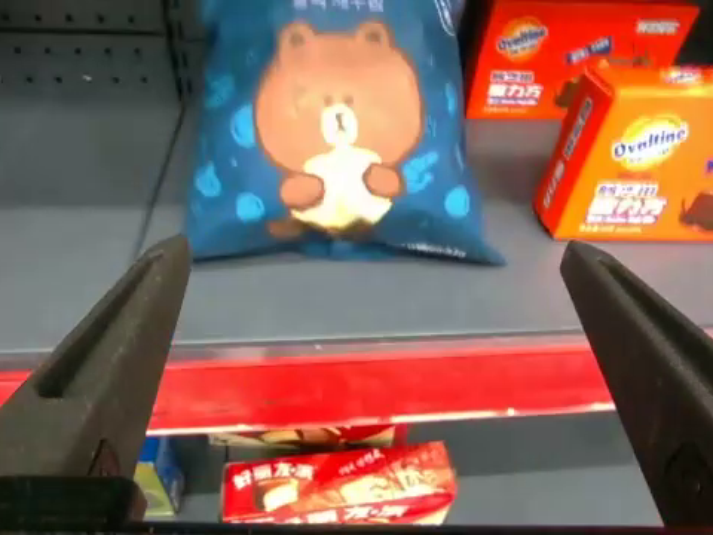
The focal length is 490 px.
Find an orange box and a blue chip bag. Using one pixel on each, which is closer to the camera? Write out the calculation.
Orange box: at (685, 164), depth ≈ 28.2 cm
Blue chip bag: at (333, 177), depth ≈ 24.4 cm
Comparison: 24.4 < 28.2
Closer to the camera: blue chip bag
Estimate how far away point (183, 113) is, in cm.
43.0
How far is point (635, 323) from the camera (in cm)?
9.3
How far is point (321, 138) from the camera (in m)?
0.239
